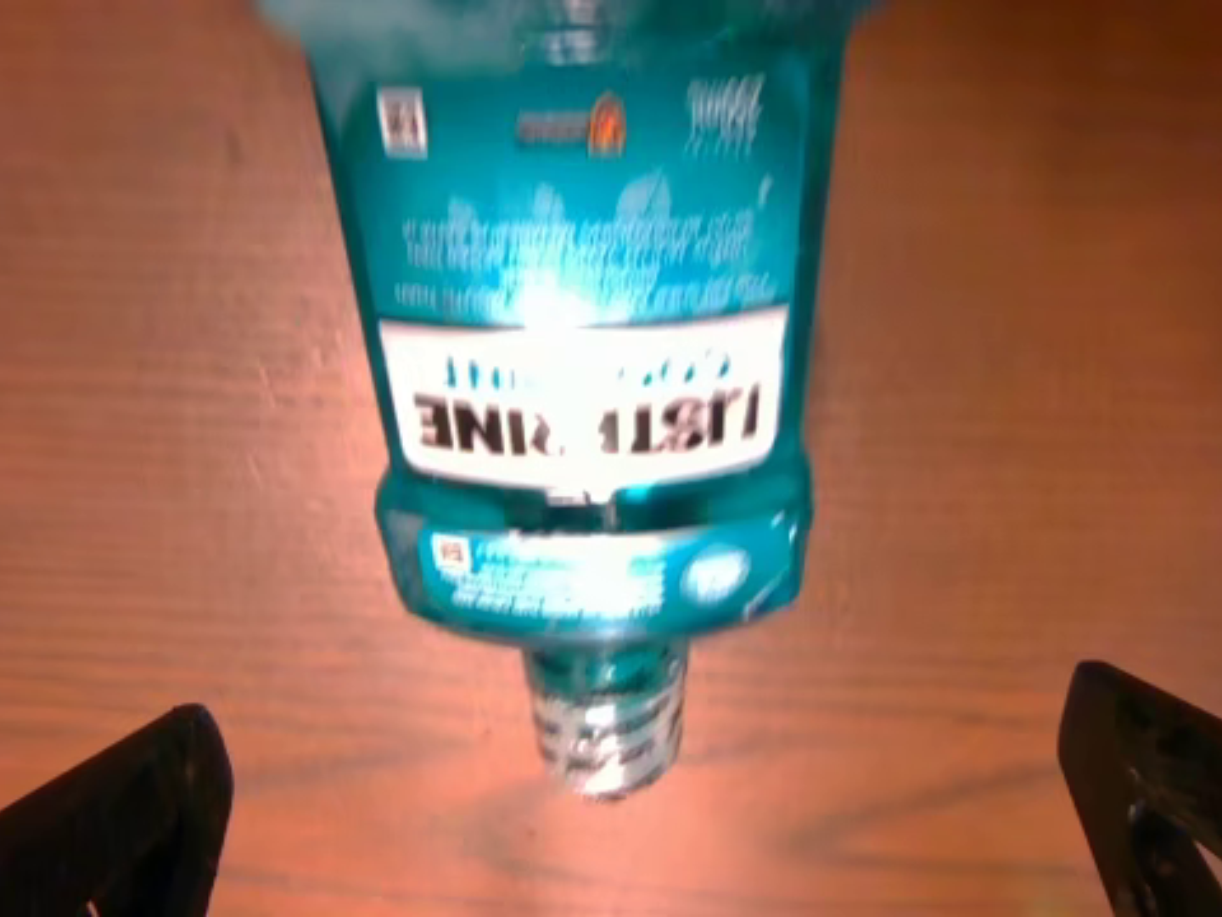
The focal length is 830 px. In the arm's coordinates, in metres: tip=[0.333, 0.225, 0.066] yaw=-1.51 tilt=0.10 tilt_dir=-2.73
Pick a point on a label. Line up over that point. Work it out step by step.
Label: pixel (589, 411)
Spot straight below the gripper: (612, 588)
Offset right in the picture ≈ -0.002 m
Offset up in the picture ≈ 0.028 m
Picture right, in the arm's axes = (cos(yaw), sin(yaw)) = (cos(-1.51), sin(-1.51)) = (0.061, -0.998)
Picture up, in the arm's axes = (-sin(yaw), cos(yaw)) = (0.998, 0.061)
Move = offset right × picture right + offset up × picture up = -0.002 × (0.061, -0.998) + 0.028 × (0.998, 0.061) = (0.028, 0.004) m
New position = tip + move = (0.333, 0.225) + (0.028, 0.004) = (0.361, 0.229) m
Distance to move = √(0.028² + 0.004²) = 0.028 m
Lined up to begin with (within 0.02 m)? 0.028 ≥ 0.02, so no
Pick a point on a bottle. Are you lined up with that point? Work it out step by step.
Bottle: pixel (579, 141)
Spot straight below the gripper: (612, 588)
Offset right in the picture ≈ -0.003 m
Offset up in the picture ≈ 0.062 m
Picture right, in the arm's axes = (cos(yaw), sin(yaw)) = (cos(-1.51), sin(-1.51)) = (0.061, -0.998)
Picture up, in the arm's axes = (-sin(yaw), cos(yaw)) = (0.998, 0.061)
Move = offset right × picture right + offset up × picture up = -0.003 × (0.061, -0.998) + 0.062 × (0.998, 0.061) = (0.062, 0.007) m
New position = tip + move = (0.333, 0.225) + (0.062, 0.007) = (0.395, 0.232) m
Distance to move = √(0.062² + 0.007²) = 0.062 m
Lined up (within 0.02 m)? 0.062 ≥ 0.02, so no
